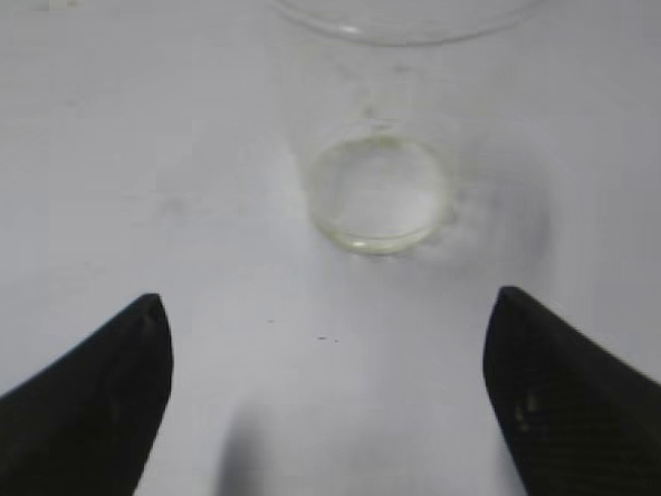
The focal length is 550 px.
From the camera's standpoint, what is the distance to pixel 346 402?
152 millimetres

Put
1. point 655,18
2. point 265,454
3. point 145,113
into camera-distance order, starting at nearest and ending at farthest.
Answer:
1. point 265,454
2. point 145,113
3. point 655,18

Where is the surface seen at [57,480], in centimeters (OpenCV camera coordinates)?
(-3.5, 2.9, 7.2)

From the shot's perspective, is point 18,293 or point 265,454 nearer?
point 265,454

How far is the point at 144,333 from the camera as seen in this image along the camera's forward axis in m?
0.103

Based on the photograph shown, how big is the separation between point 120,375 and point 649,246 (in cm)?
16.4

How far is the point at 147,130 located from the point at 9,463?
167 mm

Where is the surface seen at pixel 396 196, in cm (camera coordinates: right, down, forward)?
(2.3, -1.8, 19.1)

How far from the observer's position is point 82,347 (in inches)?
3.68

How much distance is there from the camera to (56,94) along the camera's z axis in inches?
8.83

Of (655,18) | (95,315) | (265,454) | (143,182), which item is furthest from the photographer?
(655,18)

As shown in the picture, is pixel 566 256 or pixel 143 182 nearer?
pixel 566 256

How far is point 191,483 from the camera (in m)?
0.142

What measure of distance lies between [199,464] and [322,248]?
0.237ft

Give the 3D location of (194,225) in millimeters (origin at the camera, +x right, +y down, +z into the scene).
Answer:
(-46, -8, 186)

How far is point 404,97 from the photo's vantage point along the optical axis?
21.9cm

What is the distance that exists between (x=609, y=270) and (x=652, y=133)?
6.9 cm

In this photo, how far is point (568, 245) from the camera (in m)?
0.178

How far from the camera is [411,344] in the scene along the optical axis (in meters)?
0.160

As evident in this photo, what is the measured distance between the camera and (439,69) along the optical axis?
0.228 meters

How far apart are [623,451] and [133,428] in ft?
0.258

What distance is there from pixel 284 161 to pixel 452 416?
105mm
